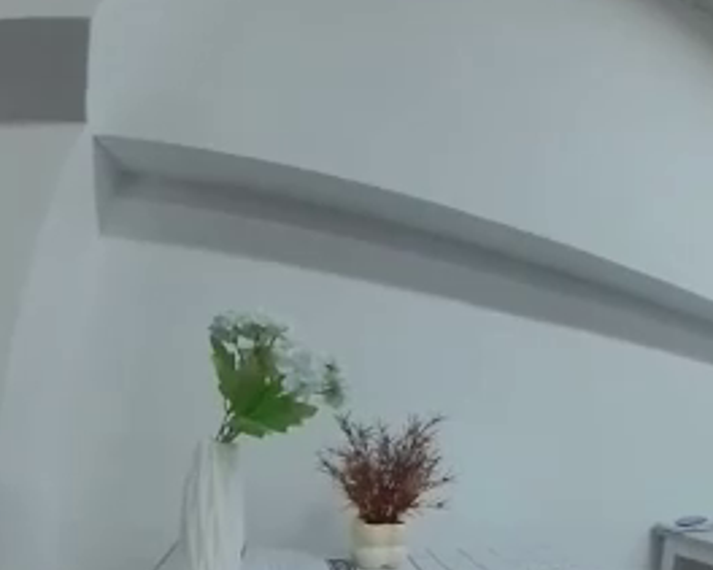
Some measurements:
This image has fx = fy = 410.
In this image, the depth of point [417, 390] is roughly 86.6 centimeters.
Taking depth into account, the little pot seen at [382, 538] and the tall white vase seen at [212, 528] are 30.5 centimeters apart.
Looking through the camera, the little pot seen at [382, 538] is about 57.5 centimeters away.
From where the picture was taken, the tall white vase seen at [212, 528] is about 38.1 centimeters away.
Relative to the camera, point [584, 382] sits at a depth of 89.0 centimeters.
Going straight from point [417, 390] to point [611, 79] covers 97.8 centimeters.
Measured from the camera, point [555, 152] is 86.5 centimeters away.
